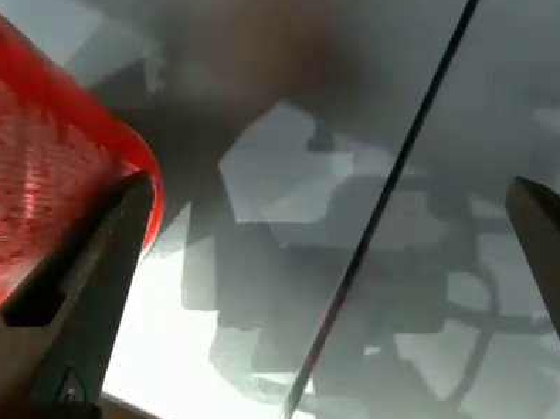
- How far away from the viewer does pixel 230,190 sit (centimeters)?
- Somewhere near 18.5cm.
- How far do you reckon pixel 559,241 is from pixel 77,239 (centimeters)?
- approx 10.0cm
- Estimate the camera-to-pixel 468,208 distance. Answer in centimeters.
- It's about 18.3cm away.
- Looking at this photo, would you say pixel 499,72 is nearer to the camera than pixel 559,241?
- No.
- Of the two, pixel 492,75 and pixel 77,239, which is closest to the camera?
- Pretty sure it's pixel 77,239.
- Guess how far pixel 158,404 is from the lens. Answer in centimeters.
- I'd estimate 17.2cm.
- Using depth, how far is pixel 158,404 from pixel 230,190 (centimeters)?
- Approximately 8.4cm.
